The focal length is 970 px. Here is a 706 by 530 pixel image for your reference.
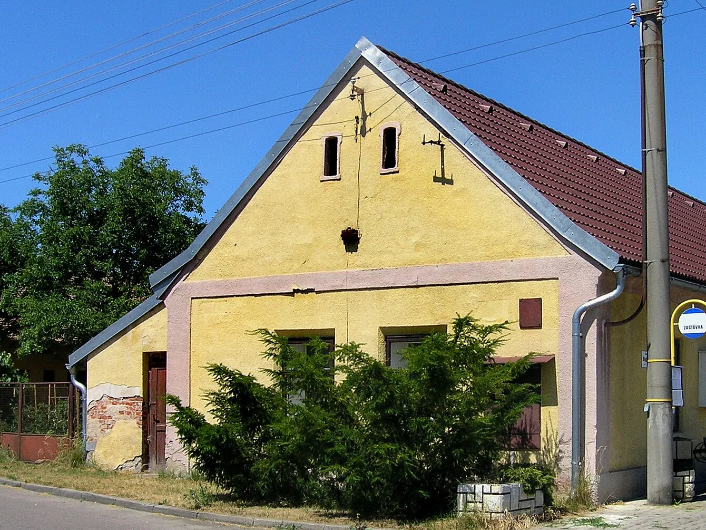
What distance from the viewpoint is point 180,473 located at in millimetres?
17382

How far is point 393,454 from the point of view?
453 inches

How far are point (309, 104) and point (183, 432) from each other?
608 cm

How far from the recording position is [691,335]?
13.1m

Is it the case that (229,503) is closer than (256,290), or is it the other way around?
(229,503)

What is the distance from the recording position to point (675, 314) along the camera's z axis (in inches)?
531

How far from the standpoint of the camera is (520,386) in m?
11.9

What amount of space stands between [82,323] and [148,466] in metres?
10.6

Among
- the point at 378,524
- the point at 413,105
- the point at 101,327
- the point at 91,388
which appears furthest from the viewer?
the point at 101,327

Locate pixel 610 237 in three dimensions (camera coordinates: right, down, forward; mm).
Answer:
(3782, -404, 14152)

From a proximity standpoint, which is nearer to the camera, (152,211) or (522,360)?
(522,360)

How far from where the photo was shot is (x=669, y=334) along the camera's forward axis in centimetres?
1261

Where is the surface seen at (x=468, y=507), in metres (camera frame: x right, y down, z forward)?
(1.38, 2.91, 11.55)

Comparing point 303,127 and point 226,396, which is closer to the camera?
point 226,396

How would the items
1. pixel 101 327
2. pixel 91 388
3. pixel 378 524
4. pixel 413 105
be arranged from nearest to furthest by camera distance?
pixel 378 524 < pixel 413 105 < pixel 91 388 < pixel 101 327

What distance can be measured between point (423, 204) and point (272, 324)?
3505 mm

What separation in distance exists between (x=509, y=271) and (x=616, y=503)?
11.6ft

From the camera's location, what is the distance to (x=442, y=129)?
48.3 feet

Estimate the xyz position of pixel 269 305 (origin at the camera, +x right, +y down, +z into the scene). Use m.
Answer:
(-1.42, 0.69, 16.60)

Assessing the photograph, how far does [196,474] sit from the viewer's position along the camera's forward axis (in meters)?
14.6

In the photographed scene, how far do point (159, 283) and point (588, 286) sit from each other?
8.50 m

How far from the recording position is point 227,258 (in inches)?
681

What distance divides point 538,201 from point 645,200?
4.90ft
